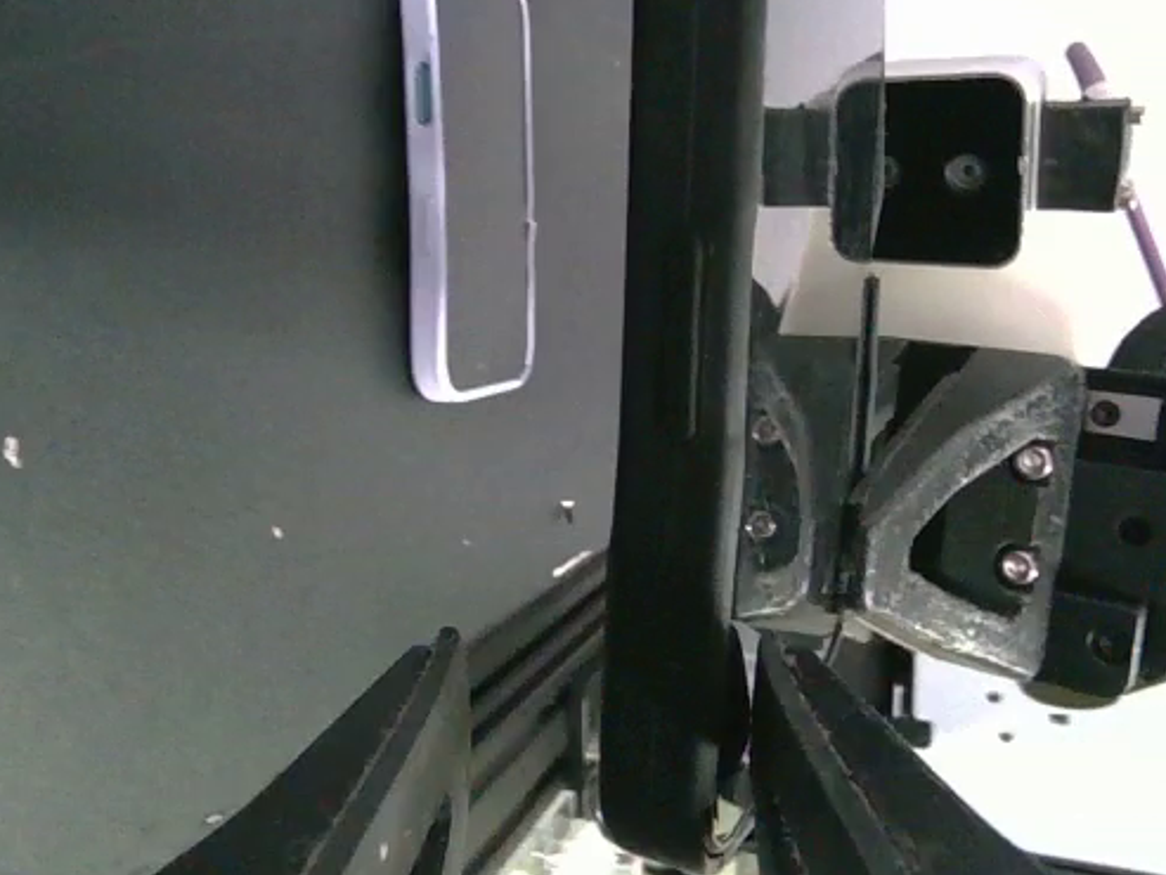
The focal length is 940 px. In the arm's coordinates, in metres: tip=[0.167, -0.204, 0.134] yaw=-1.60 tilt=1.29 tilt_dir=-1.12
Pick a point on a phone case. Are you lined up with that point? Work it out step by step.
Phone case: pixel (677, 689)
Spot straight below the gripper: (609, 693)
Gap right in the picture ≈ -0.002 m
Gap up in the picture ≈ 0.002 m
Picture right, in the arm's axes = (cos(yaw), sin(yaw)) = (cos(-1.60), sin(-1.60)) = (-0.029, -1.000)
Picture up, in the arm's axes = (-sin(yaw), cos(yaw)) = (1.000, -0.029)
Move = gap right × picture right + gap up × picture up = -0.002 × (-0.029, -1.000) + 0.002 × (1.000, -0.029) = (0.002, 0.002) m
Goal = tip + move = (0.167, -0.204) + (0.002, 0.002) = (0.169, -0.202) m
Length of the move = √(0.002² + 0.002²) = 0.003 m
Lined up (within 0.02 m)? 0.003 < 0.02, so yes
